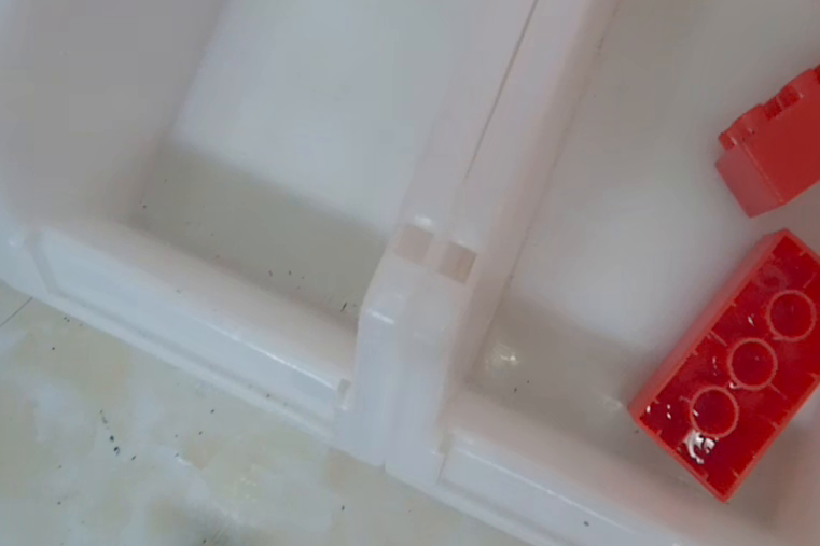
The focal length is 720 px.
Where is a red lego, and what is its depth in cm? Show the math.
Pixel: (788, 312)
Edge pixels: (697, 321), (803, 404)
Span in pixels = √((803 − 697)² + (404 − 321)²) = 135 px
Actual span ≈ 3.5 cm
Depth = focal length × actual span ÷ span in pixels = 720 × 3.5 ÷ 135 = 18.7 cm
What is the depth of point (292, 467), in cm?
23.0
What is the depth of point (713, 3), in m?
0.224
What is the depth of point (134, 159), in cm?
22.5
